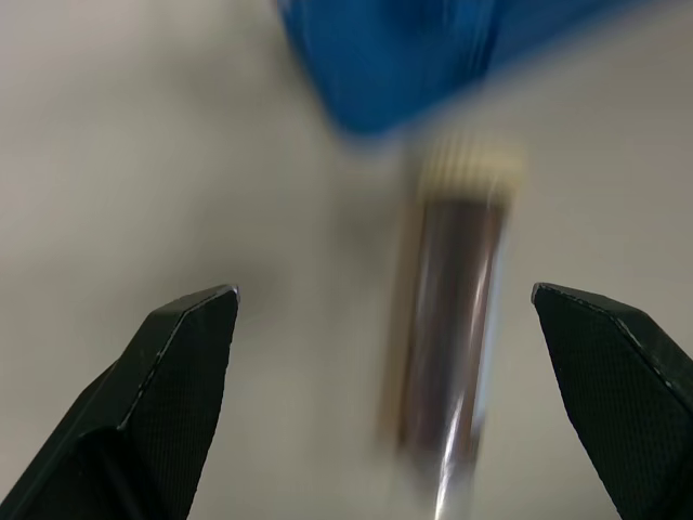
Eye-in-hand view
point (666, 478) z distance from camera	2.4 inches.
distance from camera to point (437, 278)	5.5 inches.
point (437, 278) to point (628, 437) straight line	3.0 inches.
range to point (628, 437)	2.7 inches.
